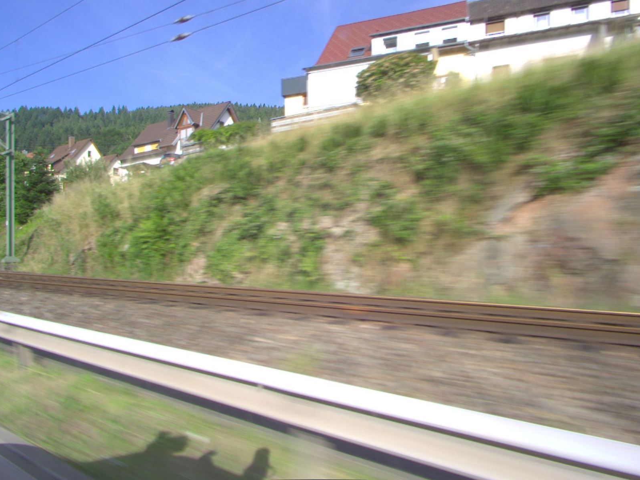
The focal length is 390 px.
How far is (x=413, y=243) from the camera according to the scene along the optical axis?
362 inches

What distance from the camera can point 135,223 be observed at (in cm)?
1491

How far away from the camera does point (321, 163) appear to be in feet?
36.9

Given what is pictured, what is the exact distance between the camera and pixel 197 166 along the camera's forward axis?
14.4 m

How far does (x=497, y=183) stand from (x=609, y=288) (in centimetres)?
281

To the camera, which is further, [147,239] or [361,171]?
[147,239]

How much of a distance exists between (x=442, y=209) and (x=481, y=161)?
1.43 m

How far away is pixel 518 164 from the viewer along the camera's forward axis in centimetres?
834

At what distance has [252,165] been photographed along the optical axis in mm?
13027

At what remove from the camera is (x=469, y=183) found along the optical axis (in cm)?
904

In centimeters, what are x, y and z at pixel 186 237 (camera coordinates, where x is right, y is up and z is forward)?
(-456, 10, 1337)

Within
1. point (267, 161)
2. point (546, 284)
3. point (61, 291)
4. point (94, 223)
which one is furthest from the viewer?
point (94, 223)

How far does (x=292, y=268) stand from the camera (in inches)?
424

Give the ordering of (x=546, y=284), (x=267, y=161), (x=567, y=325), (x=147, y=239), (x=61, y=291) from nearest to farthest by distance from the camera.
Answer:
1. (x=567, y=325)
2. (x=546, y=284)
3. (x=61, y=291)
4. (x=267, y=161)
5. (x=147, y=239)

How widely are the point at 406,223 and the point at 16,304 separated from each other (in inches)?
320

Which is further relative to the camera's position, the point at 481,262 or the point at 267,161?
the point at 267,161

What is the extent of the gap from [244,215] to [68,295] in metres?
5.53

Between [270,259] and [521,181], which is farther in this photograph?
[270,259]

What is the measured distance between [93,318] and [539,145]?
8845 mm

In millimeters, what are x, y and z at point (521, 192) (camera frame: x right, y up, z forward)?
(4120, 942, 8079)

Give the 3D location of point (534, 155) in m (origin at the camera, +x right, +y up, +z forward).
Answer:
(4.36, 1.66, 8.05)

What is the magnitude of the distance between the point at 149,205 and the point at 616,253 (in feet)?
46.4

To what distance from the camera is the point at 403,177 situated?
10.1 meters
